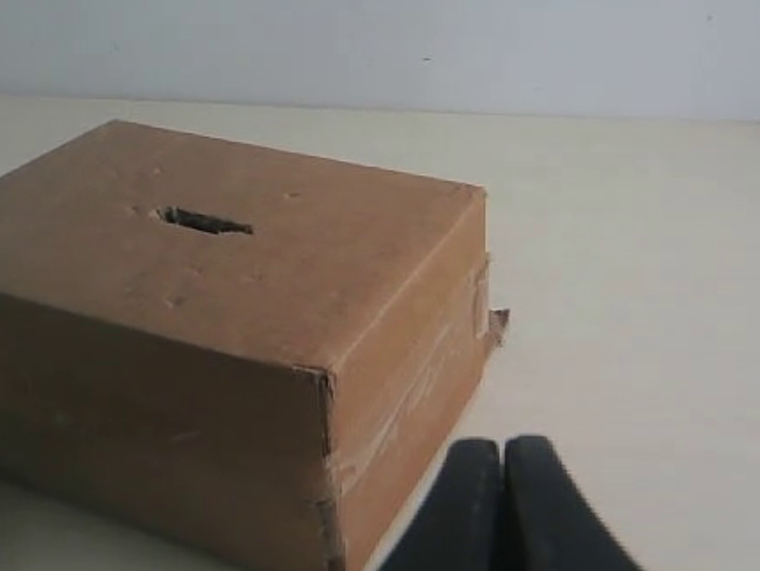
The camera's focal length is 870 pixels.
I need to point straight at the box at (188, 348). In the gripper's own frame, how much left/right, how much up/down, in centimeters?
It's 9.6 centimeters to the left and 5.2 centimeters down in the gripper's frame.

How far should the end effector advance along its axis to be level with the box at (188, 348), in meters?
It's 0.155 meters.

